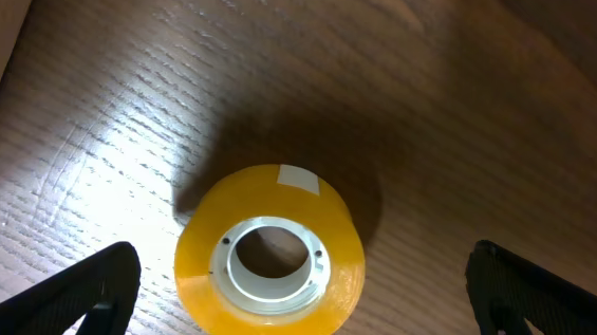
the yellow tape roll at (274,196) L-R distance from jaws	left: 0.6 centimetres
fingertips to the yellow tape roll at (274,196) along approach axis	0.9 centimetres
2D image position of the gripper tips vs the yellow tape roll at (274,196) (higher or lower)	lower
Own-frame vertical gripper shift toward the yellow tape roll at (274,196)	up
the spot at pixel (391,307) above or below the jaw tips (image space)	below
